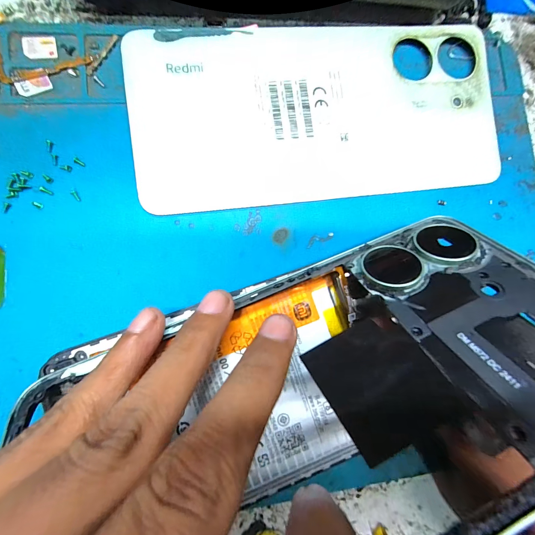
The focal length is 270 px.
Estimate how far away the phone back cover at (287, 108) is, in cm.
11.7
